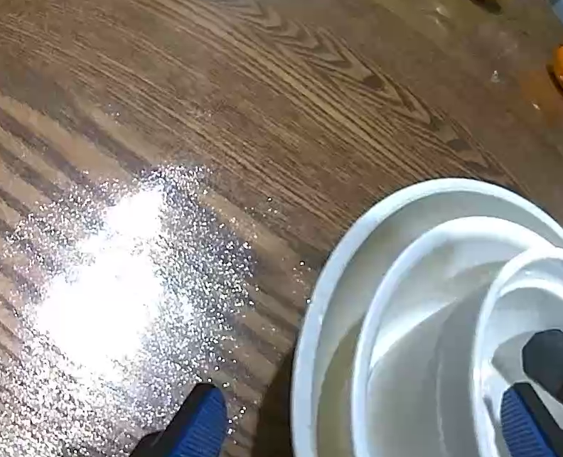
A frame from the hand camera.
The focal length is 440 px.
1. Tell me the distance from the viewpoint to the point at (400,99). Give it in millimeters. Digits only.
226
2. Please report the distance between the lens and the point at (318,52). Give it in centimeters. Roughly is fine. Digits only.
22
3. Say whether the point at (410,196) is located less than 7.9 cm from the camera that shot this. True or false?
False
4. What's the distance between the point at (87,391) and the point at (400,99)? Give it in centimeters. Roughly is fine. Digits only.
20
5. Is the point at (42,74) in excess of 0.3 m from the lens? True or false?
False
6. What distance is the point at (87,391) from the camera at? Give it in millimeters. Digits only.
117
